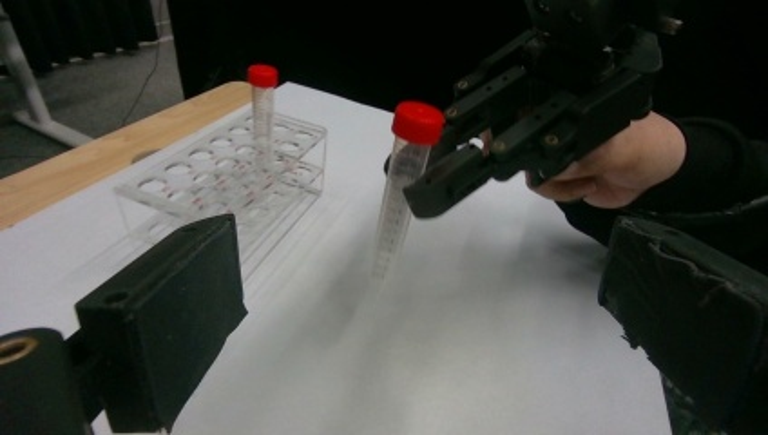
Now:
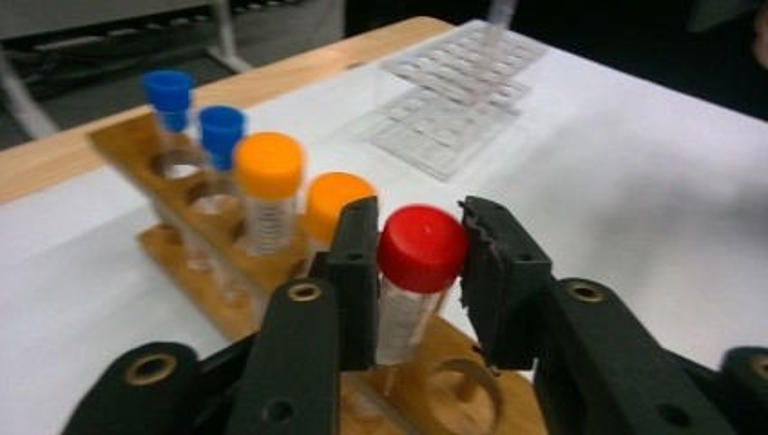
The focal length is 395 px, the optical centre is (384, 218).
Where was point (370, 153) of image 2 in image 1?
hidden
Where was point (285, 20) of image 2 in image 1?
[116, 73]
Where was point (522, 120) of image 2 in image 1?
[323, 199]
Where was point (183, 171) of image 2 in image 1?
out of view
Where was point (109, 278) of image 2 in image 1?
out of view
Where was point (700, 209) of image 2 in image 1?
[492, 266]
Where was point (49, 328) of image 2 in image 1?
out of view
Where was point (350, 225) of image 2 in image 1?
on the gripper
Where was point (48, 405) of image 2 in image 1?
out of view
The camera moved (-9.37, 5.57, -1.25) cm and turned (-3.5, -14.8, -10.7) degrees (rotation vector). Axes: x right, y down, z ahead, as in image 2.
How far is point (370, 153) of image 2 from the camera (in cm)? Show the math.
In image 1: hidden, so can't triangulate
Estimated depth ≈ 34.0 cm
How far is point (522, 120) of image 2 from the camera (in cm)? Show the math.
In image 1: (323, 199)
Lens distortion: small
With the camera's turn undone = (323, 199) rotated by (3.5, 14.8, 10.7) degrees = (432, 173)
Disparity in x = 432 − 522 = -90 px
Pixels from centre = 432 − 384 = 48 px
Depth = (focal length × move right − pixels from centre × move ahead) / disparity = (395 × (-9.37) − 48 × (-1.25)) / (-90) = (-3701.15 − (-60)) / (-90) = -3641.15 / (-90) = 40.5 cm
